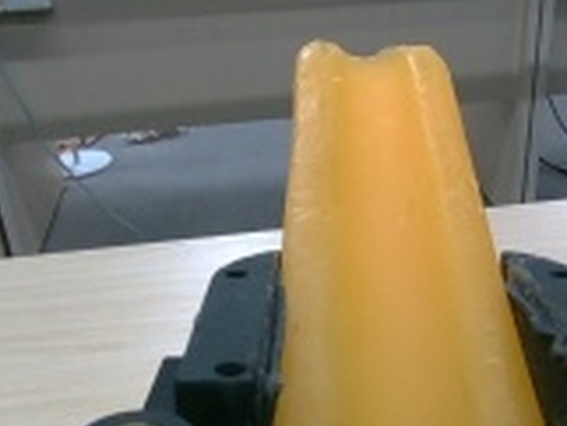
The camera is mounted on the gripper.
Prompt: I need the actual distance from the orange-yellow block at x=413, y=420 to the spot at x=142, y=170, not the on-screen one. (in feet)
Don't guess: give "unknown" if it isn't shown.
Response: roughly 7.8 feet

